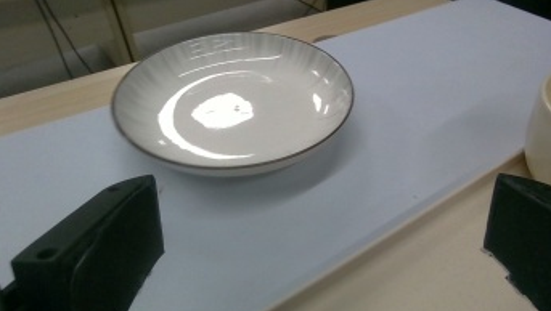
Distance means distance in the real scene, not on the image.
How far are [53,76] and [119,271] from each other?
64.17 inches

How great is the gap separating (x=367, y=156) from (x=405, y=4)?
35.8 cm

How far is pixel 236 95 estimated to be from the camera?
12.03 inches

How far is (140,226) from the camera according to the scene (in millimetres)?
81

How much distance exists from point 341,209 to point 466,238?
0.08 meters

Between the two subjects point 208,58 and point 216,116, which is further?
point 208,58

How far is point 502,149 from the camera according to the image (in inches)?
10.39

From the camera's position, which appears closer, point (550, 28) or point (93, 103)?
point (93, 103)

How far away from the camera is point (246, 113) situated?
289mm

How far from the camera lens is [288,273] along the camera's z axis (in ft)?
0.64

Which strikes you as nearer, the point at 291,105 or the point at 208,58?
the point at 291,105

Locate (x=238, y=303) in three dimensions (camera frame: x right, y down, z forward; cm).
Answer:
(-1.9, 7.9, 18.3)

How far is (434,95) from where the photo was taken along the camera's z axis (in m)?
0.32

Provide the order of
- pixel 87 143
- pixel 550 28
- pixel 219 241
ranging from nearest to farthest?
pixel 219 241, pixel 87 143, pixel 550 28

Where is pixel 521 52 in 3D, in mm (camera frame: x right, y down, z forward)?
(268, -113, 371)

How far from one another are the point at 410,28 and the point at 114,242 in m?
0.43

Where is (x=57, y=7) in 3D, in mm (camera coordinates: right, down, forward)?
(-713, -485, 1170)

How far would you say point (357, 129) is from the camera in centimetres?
28.2

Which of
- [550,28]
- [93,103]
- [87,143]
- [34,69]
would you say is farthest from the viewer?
[34,69]

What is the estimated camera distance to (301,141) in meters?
0.26

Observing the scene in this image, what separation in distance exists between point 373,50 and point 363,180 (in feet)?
0.61

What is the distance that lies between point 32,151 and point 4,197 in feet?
0.14

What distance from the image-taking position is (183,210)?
226mm
